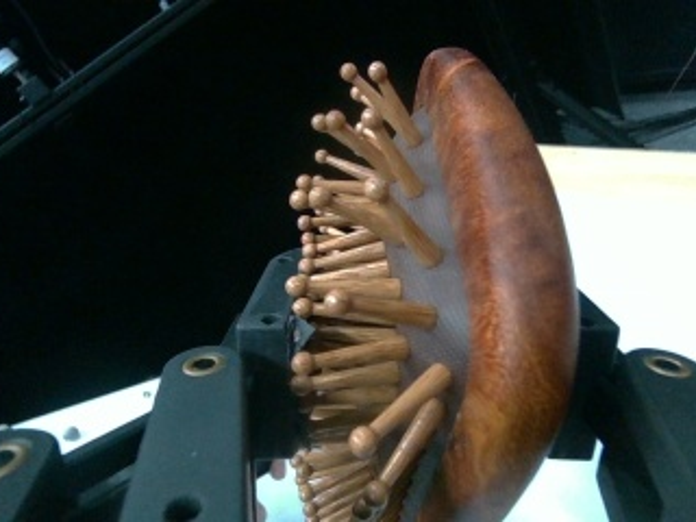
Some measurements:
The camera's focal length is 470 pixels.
> Determine whether the spot at (x=520, y=25) is located at a distance greater than 62 cm from the camera.
yes
> The spot at (x=653, y=286): more than 20 cm from the lens or not?
yes
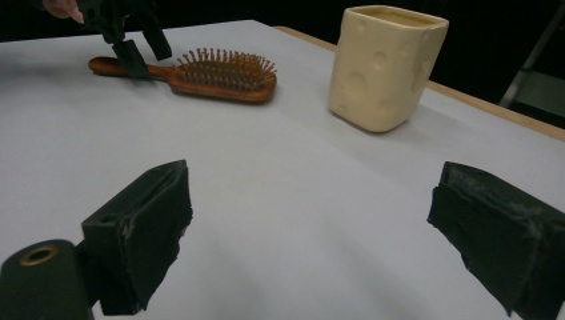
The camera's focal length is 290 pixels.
> Determine whether the spot at (x=240, y=140) is located at a distance greater than 21 cm from the camera.
yes
> The spot at (x=405, y=151): more than 10 cm from the lens or not?
yes
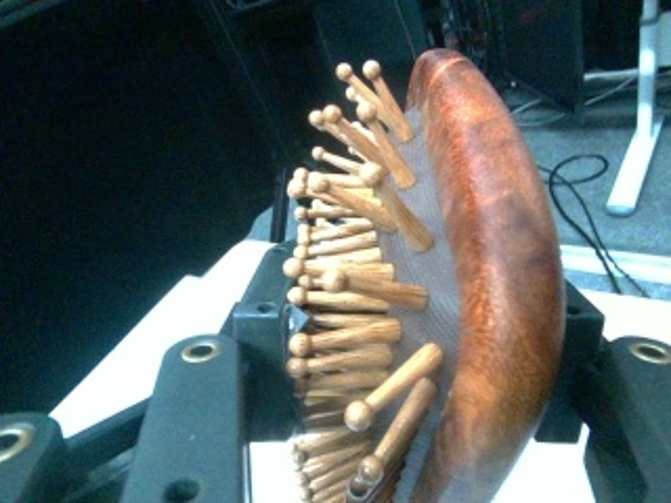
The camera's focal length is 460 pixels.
> Determine whether the spot at (x=99, y=141) is located at a distance greater than 200 cm from the camera.
no
> The spot at (x=655, y=250): more than 90 cm from the lens or not?
yes
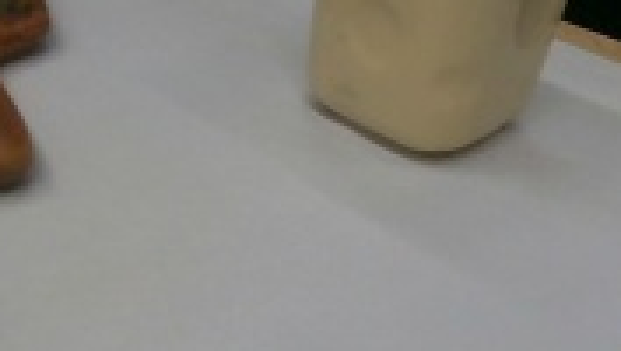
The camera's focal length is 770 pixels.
> Determine whether the spot at (x=19, y=215) is located at a distance greater than 40 cm from the camera.
no
> The spot at (x=198, y=328): more than 14 cm from the lens or not?
yes
